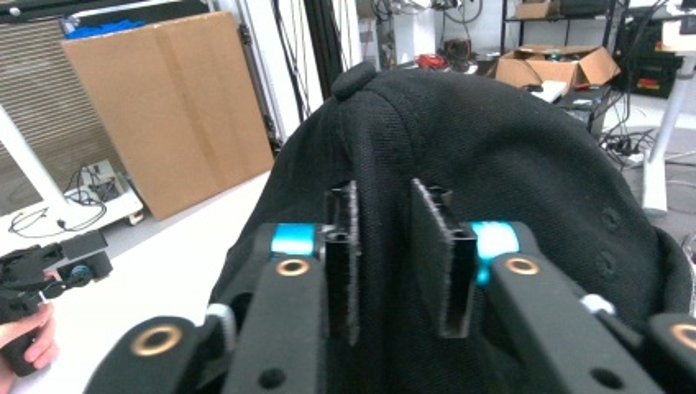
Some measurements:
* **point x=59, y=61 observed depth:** 2.02 m
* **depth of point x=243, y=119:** 2.04 m
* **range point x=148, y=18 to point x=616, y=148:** 2.47 m
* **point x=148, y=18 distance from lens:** 1.88 m
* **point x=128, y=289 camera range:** 0.49 m
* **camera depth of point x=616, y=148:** 1.72 m
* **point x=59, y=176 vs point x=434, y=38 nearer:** point x=59, y=176
